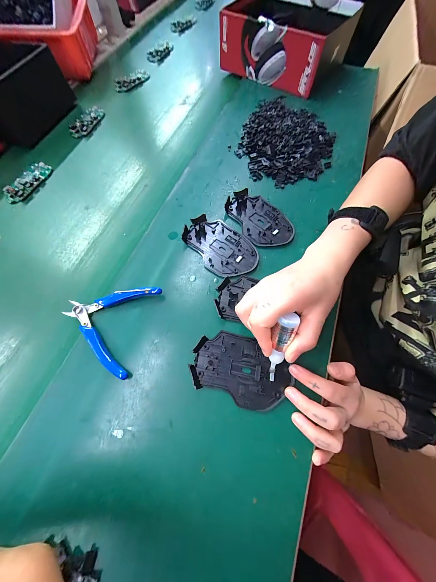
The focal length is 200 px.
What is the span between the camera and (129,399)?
0.754 ft

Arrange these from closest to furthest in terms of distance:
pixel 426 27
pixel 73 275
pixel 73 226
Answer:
pixel 73 275, pixel 73 226, pixel 426 27

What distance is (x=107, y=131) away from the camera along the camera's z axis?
1.464 ft

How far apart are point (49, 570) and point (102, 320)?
197 mm

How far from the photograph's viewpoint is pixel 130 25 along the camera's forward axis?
0.62 meters

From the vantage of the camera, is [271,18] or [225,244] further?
[271,18]

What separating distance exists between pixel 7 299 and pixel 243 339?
336 mm

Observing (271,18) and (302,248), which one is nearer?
(302,248)

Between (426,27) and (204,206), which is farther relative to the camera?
(426,27)

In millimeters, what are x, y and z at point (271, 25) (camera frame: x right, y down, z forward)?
(113, -565, 436)

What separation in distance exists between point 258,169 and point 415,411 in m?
0.43

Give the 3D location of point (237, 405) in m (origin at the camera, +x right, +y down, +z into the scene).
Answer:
(0.022, 0.127, 0.226)

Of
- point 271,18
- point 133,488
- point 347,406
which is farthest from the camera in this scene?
point 271,18

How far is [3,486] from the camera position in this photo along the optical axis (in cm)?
20.4

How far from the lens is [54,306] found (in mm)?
285

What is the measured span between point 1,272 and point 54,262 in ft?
0.25

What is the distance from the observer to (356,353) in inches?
14.37

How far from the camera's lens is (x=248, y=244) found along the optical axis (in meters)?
0.30

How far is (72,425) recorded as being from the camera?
0.22 meters

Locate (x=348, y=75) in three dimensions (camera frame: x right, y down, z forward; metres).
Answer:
(0.304, -0.502, 0.476)

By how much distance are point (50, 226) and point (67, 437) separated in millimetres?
315

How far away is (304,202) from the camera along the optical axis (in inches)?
13.38

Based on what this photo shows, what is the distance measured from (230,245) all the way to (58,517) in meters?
0.35
